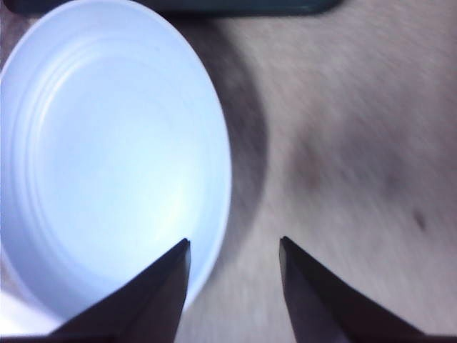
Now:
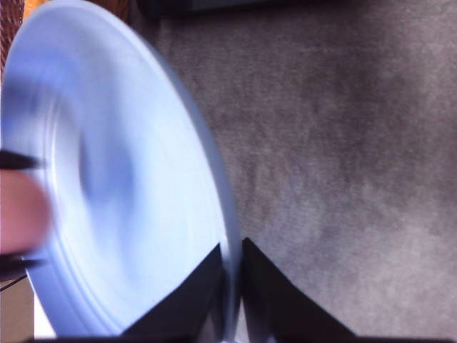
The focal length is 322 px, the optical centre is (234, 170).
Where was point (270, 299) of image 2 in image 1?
on the gripper
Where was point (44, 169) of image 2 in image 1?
out of view
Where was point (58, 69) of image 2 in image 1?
out of view
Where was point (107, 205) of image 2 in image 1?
out of view
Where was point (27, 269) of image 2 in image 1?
out of view
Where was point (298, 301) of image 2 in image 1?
on the gripper
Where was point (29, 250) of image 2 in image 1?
out of view
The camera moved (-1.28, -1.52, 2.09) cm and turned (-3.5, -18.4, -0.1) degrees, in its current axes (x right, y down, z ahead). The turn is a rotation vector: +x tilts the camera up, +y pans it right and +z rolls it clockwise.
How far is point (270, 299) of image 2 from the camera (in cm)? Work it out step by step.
Match in image 1: it moves with the camera, so can't triangulate
Depth ≈ 7.9 cm
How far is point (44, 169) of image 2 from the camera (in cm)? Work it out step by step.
Match in image 1: out of view, so can't triangulate
Depth ≈ 20.8 cm
